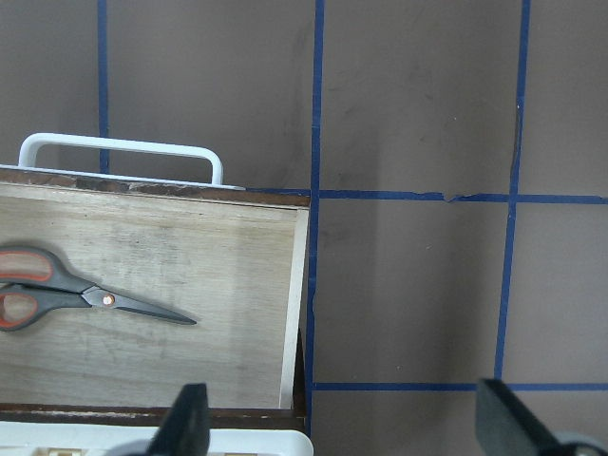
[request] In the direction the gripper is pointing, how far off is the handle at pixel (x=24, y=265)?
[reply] about 23.0 centimeters
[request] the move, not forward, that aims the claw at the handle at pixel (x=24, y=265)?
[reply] left by 26.2 centimeters and up by 0.4 centimeters
